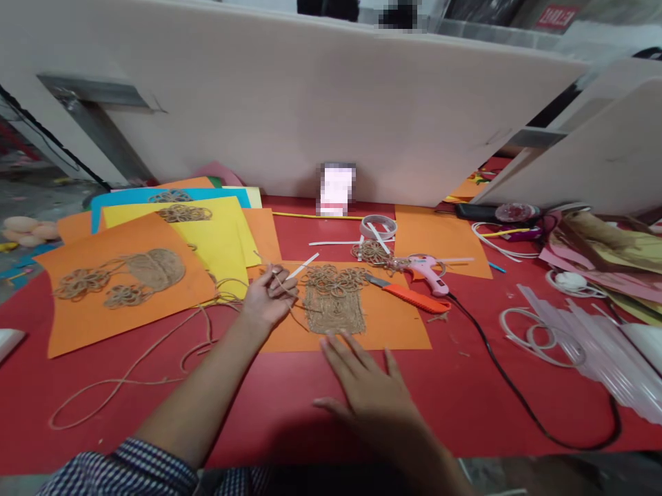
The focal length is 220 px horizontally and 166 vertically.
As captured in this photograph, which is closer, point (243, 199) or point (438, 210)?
point (243, 199)

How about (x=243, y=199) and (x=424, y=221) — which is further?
(x=424, y=221)

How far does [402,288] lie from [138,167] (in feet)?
2.247

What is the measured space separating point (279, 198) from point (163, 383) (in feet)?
1.757

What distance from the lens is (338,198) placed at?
0.561 m

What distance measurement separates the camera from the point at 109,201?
404 mm

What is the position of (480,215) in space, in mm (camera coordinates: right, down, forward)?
(415, -120, 613)

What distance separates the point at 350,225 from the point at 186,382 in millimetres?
464

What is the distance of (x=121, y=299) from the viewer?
326 millimetres

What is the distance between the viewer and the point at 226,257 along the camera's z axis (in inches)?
15.76

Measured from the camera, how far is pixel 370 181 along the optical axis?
0.564 meters

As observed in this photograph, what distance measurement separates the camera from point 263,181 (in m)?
0.545

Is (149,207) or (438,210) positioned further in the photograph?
(438,210)

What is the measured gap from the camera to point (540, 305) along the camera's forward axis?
436 millimetres

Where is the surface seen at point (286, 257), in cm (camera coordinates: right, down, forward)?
(-9.3, 2.6, 45.0)

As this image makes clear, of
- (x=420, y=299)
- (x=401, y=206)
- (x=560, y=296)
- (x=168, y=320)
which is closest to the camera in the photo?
(x=168, y=320)

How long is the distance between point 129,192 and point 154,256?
20.3 centimetres

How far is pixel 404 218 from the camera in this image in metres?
0.605

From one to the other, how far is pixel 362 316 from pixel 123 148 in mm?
665

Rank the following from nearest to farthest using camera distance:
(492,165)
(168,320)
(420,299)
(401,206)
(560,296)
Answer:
(168,320) → (420,299) → (560,296) → (401,206) → (492,165)

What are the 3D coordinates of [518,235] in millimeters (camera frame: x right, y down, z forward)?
(484, -42, 573)

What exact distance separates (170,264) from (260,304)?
0.191 m

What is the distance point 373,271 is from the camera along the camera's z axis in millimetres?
441
